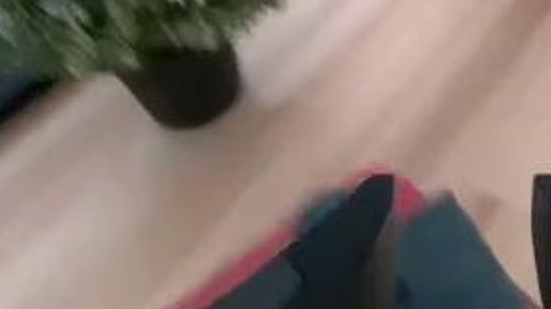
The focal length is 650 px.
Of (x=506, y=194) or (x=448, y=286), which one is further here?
(x=506, y=194)

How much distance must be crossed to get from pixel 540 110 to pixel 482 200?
7.7cm

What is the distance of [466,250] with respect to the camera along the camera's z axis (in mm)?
198

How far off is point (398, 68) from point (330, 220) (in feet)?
1.18

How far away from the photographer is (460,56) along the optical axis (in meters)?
0.43

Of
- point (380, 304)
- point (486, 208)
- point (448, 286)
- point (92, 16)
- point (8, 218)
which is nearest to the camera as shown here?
point (380, 304)

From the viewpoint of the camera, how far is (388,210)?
0.09 metres

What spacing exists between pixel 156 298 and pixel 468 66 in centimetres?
23.8

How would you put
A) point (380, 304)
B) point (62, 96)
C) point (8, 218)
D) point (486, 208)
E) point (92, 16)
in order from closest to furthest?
1. point (380, 304)
2. point (92, 16)
3. point (486, 208)
4. point (8, 218)
5. point (62, 96)

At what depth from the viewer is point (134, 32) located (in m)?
0.31

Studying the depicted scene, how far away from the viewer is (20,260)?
0.41 m

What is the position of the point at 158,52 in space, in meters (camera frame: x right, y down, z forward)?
(-0.059, -0.054, 0.354)

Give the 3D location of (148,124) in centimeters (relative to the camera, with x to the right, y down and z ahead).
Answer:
(-8.0, -2.1, 45.1)

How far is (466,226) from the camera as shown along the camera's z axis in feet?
0.67

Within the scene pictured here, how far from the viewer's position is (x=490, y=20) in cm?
44.3

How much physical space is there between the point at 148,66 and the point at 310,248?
322 mm

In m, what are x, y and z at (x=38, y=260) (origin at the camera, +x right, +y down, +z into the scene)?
(-0.129, 0.058, 0.404)

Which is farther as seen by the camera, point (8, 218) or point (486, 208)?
point (8, 218)

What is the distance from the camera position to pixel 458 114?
0.40 m

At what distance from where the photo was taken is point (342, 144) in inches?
15.95

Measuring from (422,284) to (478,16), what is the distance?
12.01 inches

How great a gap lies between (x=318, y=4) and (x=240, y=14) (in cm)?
18.2

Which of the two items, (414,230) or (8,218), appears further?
(8,218)
